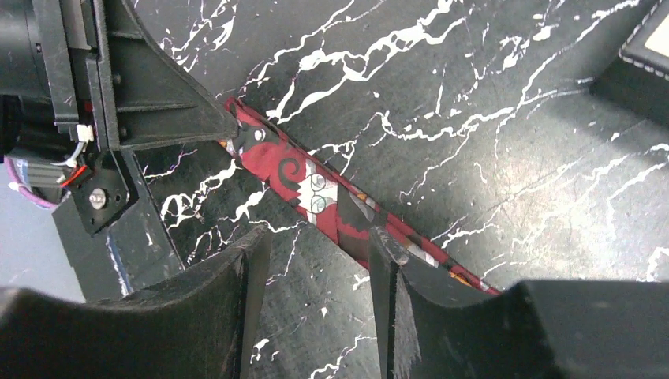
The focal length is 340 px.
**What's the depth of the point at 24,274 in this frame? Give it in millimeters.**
Somewhere near 366 millimeters.

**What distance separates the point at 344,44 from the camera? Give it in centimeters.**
24.1 centimeters from the camera.

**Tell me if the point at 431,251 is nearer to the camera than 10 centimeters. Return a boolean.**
false

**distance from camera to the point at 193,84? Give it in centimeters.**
It's about 21.1 centimeters away.

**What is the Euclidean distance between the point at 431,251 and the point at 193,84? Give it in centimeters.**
Roughly 17.9 centimeters.

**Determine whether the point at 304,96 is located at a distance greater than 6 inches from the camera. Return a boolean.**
true

